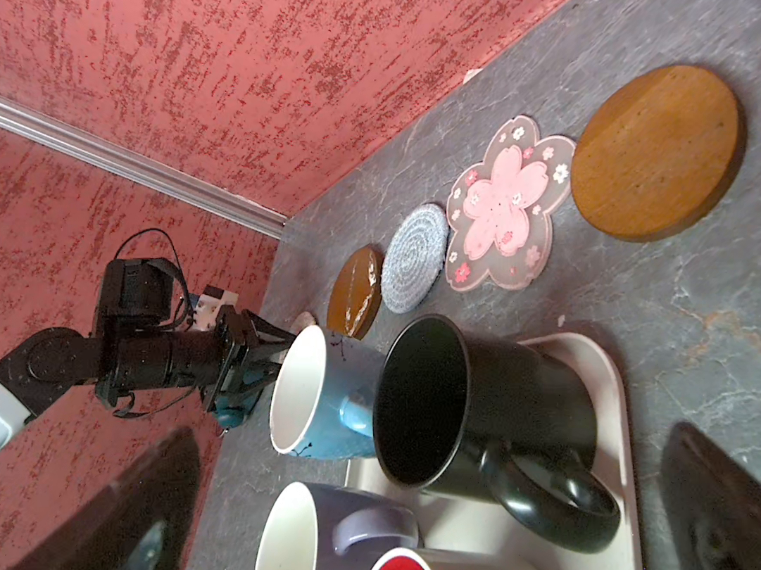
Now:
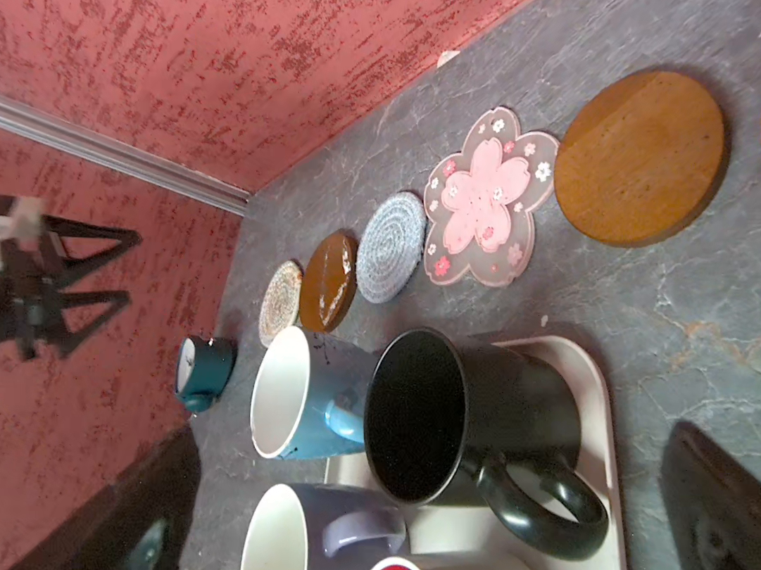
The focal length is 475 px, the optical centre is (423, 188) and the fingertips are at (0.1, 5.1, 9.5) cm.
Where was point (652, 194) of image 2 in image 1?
[667, 185]
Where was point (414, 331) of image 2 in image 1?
[423, 319]
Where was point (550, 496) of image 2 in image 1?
[559, 491]
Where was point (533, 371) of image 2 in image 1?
[548, 369]
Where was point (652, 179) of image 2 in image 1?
[667, 171]
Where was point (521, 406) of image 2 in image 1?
[532, 400]
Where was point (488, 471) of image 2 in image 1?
[491, 456]
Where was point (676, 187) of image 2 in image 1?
[691, 176]
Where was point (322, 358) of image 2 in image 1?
[339, 355]
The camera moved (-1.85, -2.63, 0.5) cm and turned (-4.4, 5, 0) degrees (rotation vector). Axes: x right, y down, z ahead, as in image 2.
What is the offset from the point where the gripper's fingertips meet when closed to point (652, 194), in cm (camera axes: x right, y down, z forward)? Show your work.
Same point in image 1: (667, 185)
Lens distortion: small
With the camera's turn undone = (667, 185) rotated by (4.4, -5, 0) degrees = (617, 149)
Disparity in y = 149 - 194 = -45 px
Pixels from centre = 149 - 188 = -39 px
Depth = (focal length * move down - pixels from centre * move ahead) / disparity = (475 * (-2.63) - (-39) * 0.5) / (-45) = (-1249.25 - (-19.5)) / (-45) = -1229.75 / (-45) = 27.3 cm
Right of the camera = (x - centre x) * depth / focal length = (652 - 423) * 27.3 / 475 = 13.2 cm
Down from the camera = (y - centre y) * depth / focal length = (194 - 188) * 27.3 / 475 = 0.3 cm
From the fingertips = (right, down, depth) - fingertips = (13.2, 0.3, 27.3) - (0.1, 5.1, 9.5) = (13.1, -4.8, 17.8) cm
If I closed now, would that point be between the fingertips? no
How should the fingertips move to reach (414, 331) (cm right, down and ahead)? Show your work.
Same point in image 1: (423, 319)
Lens distortion: small
With the camera's turn undone = (423, 319) rotated by (4.4, -5, 0) degrees = (382, 281)
Disparity in y = 281 - 331 = -50 px
Pixels from centre = 281 - 188 = 93 px
Depth = (focal length * move down - pixels from centre * move ahead) / disparity = (475 * (-2.63) - 93 * 0.5) / (-50) = (-1249.25 - 46.5) / (-50) = -1295.75 / (-50) = 25.9 cm
Right of the camera: about -0.5 cm
Down from the camera: about 7.3 cm
From the fingertips = (right, down, depth) - fingertips = (-0.5, 7.3, 25.9) - (0.1, 5.1, 9.5) = (-0.6, 2.2, 16.4) cm
If I closed now, would that point be between the fingertips? no
